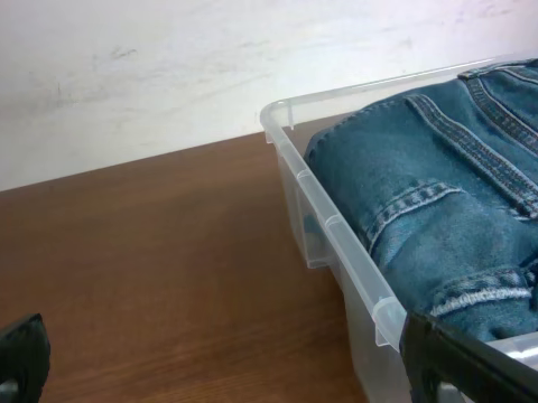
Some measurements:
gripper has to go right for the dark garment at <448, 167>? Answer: yes
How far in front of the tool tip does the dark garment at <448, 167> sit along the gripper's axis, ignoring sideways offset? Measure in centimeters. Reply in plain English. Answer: The approach-axis offset between the TCP and the dark garment at <448, 167> is 13.9 centimeters.
